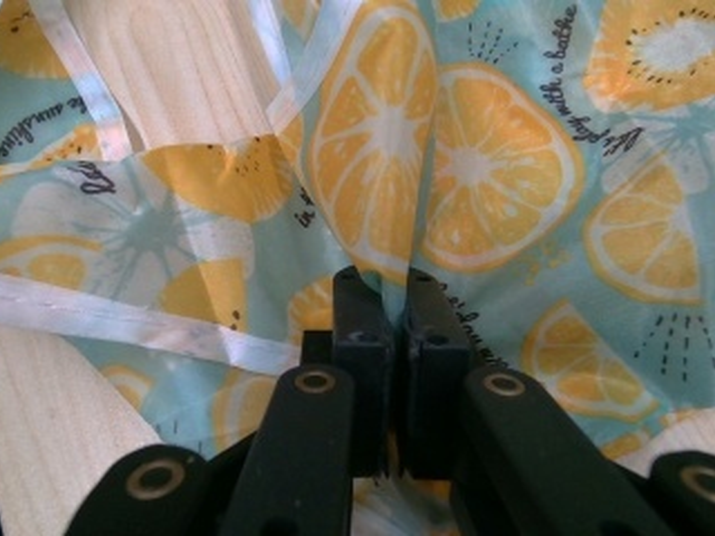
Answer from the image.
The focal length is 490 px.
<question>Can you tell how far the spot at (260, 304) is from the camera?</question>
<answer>Close to 12.7 centimetres.</answer>
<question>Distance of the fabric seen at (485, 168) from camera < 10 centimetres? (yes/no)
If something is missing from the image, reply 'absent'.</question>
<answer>no</answer>
